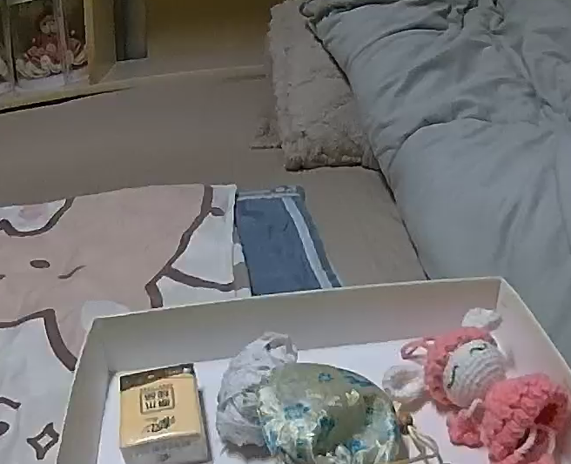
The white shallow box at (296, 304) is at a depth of 48 centimetres.
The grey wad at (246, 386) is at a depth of 40 centimetres.
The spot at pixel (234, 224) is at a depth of 70 centimetres.
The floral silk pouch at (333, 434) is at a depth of 36 centimetres.
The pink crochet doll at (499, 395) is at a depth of 38 centimetres.
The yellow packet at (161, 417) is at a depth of 40 centimetres.
